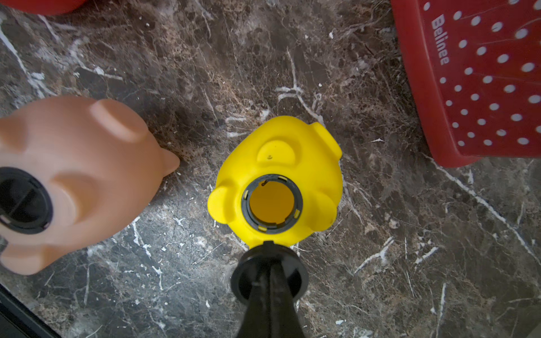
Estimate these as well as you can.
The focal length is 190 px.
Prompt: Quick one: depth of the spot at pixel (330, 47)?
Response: about 9.1 inches

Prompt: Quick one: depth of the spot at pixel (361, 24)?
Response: about 9.2 inches

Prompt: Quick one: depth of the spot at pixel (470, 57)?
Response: about 6.9 inches

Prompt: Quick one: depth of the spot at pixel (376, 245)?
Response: about 10.3 inches

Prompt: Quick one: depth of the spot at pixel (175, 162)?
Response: about 8.3 inches

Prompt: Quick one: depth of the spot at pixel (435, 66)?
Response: about 8.1 inches

